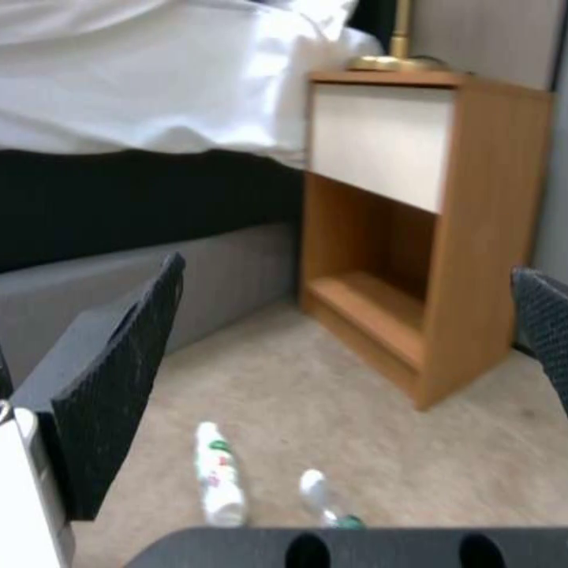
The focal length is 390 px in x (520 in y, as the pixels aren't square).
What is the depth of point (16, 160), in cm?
55.4
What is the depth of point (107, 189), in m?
0.643
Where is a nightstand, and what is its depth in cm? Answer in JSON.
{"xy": [426, 168], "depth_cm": 62.4}
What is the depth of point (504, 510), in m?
0.536
